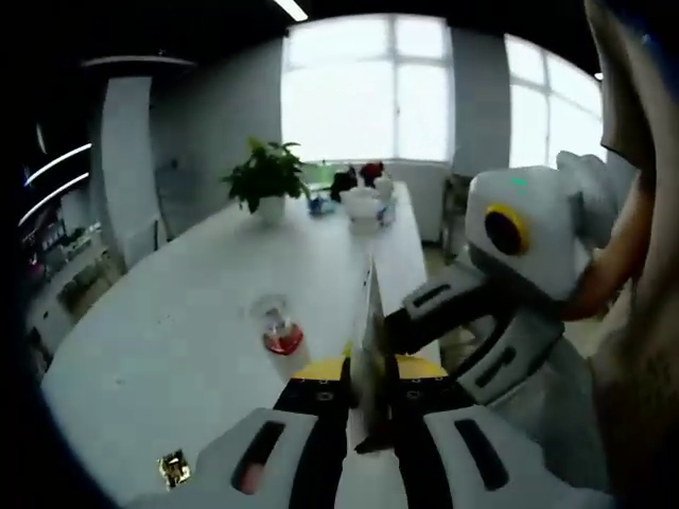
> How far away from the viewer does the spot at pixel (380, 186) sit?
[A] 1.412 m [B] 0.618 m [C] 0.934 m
[C] 0.934 m
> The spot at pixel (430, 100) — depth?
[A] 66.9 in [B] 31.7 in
[A] 66.9 in
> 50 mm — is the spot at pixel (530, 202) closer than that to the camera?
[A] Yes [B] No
[B] No
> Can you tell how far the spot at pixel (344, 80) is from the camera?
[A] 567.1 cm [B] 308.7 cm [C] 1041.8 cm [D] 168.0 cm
[D] 168.0 cm
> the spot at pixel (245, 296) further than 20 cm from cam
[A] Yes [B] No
[A] Yes
